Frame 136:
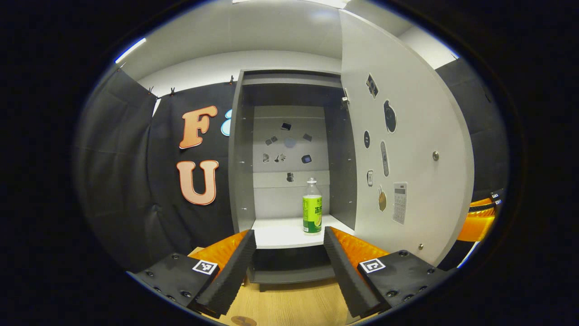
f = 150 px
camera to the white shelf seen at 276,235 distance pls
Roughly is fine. 17 inches
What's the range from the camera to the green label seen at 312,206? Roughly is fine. 16 inches
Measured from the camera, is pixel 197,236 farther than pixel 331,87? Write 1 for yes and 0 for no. 1
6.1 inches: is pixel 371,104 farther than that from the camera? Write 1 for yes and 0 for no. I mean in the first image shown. 1
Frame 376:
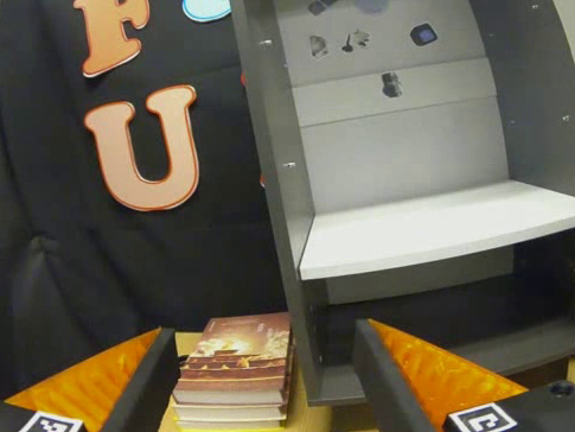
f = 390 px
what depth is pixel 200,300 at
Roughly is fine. 37 inches
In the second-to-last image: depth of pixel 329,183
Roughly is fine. 25 inches
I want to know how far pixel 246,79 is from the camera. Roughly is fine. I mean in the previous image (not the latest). 16 inches
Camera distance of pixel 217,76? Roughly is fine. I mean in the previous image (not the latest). 35 inches
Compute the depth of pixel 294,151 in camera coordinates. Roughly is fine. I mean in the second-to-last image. 26 inches
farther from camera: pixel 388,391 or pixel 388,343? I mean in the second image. pixel 388,343
